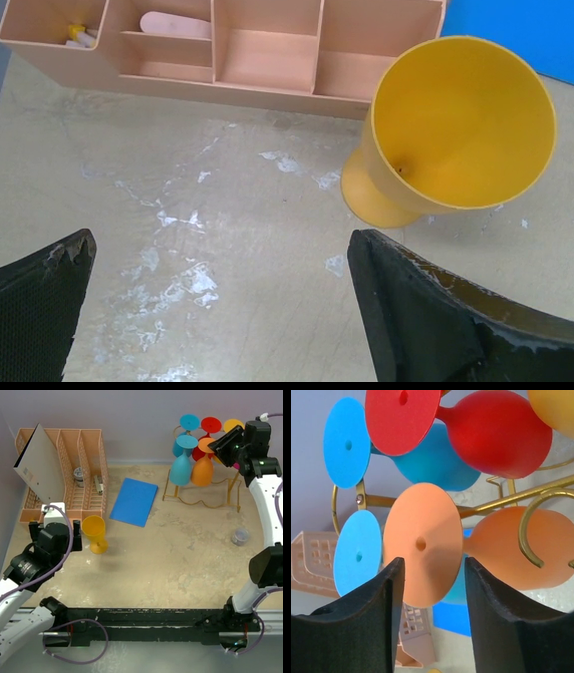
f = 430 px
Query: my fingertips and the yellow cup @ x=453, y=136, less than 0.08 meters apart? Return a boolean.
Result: False
